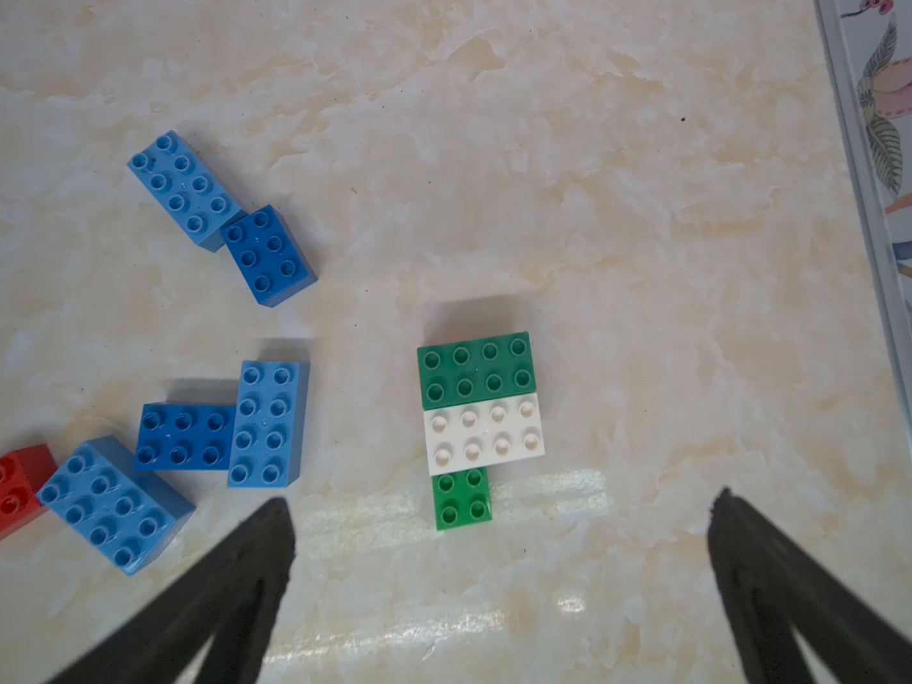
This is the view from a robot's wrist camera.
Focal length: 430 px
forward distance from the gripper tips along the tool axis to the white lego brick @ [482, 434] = 11.7 centimeters.
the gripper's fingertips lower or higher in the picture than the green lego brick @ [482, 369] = Lower.
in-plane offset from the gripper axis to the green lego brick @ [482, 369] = Left 1.5 centimeters / down 6.1 centimeters.
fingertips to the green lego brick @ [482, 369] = 15.0 centimeters.
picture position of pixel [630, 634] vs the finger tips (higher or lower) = Lower.
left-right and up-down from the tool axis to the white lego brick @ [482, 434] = Left 1.4 centimeters / down 8.6 centimeters.
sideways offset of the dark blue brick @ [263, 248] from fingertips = Left 14.7 centimeters.
